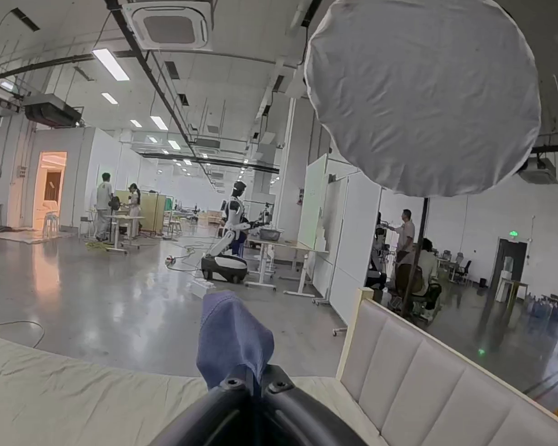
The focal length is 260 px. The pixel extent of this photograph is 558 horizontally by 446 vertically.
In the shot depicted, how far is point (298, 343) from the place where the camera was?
7.513ft

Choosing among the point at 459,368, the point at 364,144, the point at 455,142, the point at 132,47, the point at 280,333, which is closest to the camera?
the point at 459,368

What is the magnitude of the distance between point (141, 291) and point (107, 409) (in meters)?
2.733

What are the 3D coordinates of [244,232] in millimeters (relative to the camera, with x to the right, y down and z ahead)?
(-552, 157, 4135)

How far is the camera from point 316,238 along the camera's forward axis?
12.606 feet

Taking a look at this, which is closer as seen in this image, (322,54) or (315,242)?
(322,54)

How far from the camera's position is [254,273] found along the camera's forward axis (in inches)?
177.41

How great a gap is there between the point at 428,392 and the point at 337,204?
3.204m

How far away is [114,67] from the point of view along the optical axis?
3342 mm

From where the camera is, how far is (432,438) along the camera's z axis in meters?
0.416

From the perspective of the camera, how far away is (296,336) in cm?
245.6

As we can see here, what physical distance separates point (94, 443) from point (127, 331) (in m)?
1.845

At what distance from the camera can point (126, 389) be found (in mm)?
615

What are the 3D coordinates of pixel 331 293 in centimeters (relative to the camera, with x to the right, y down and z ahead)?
(72.1, 93.7, 336.0)

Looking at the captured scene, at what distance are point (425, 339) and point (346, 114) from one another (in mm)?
781

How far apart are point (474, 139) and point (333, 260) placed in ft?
9.482

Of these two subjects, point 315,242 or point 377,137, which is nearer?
point 377,137

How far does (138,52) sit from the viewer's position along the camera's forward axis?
3.297m

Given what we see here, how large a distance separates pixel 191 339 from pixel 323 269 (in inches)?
91.94

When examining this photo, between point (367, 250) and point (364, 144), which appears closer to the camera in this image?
point (364, 144)

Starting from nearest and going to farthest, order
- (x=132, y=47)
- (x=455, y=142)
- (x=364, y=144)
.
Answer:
(x=455, y=142) < (x=364, y=144) < (x=132, y=47)

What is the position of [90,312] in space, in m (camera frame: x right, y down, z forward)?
(-1.916, 0.860, 2.033)

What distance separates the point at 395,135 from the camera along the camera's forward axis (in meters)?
0.837
